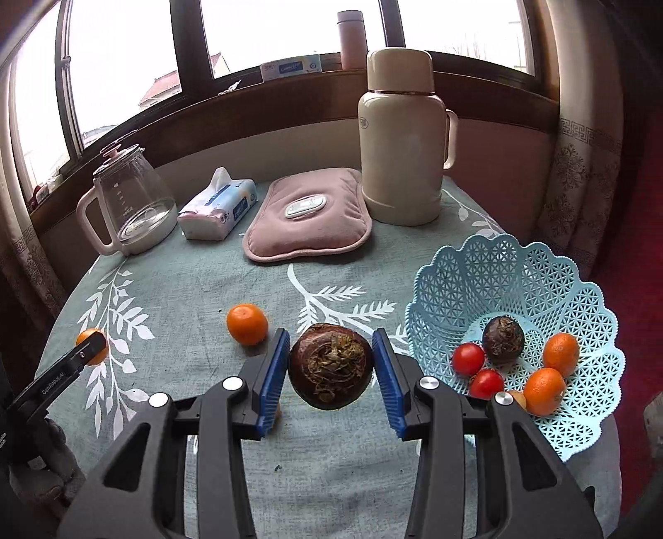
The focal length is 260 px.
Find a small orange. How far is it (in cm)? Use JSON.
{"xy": [247, 330], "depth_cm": 21.5}
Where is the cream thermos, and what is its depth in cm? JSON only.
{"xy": [400, 145], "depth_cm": 28.2}
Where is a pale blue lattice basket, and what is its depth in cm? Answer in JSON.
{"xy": [497, 257], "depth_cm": 22.1}
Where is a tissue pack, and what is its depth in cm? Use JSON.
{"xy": [218, 210], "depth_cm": 35.9}
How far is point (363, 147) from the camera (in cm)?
32.0
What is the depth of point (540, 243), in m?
0.20
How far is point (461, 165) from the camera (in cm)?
55.9
